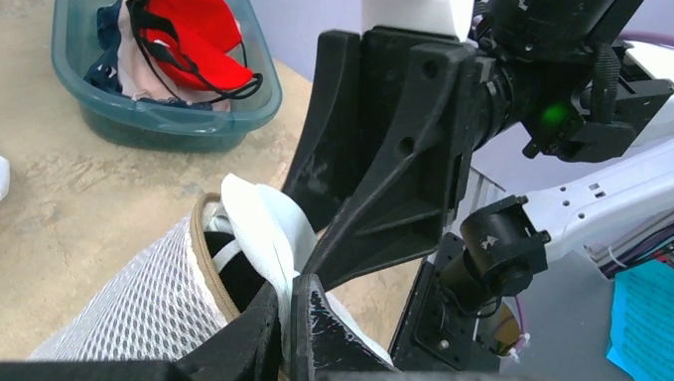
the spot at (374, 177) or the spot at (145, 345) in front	the spot at (145, 345)
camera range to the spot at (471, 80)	7.3 in
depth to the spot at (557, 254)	17.1 in
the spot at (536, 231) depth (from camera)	16.8 in
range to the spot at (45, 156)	16.9 in
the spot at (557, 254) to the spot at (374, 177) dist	12.9 in
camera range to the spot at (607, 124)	10.5 in
